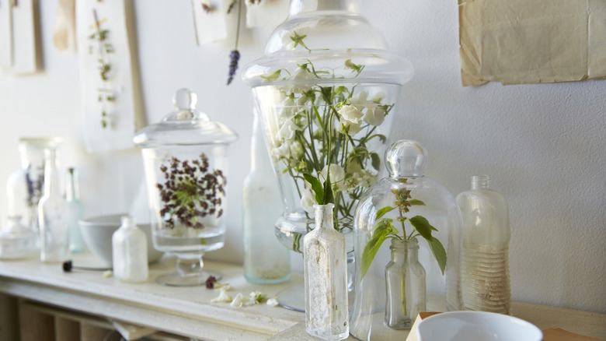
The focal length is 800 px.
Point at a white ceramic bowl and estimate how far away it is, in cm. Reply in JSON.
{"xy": [104, 234], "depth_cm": 127.6}
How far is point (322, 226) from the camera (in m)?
0.919
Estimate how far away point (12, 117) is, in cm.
169.1
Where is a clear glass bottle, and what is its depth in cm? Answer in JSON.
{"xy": [262, 218], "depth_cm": 118.5}
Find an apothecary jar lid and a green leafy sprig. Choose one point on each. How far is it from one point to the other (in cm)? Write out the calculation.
Apothecary jar lid: at (184, 126), depth ~ 119.2 cm
Green leafy sprig: at (102, 67), depth ~ 145.6 cm
Difference across the image ~ 22.3 cm
Depth difference = 145.6 - 119.2 = 26.4 cm
Distance = sqrt(difference across the image**2 + depth difference**2) = sqrt(22.3**2 + 26.4**2) = 34.6 cm
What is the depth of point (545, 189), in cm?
103.6
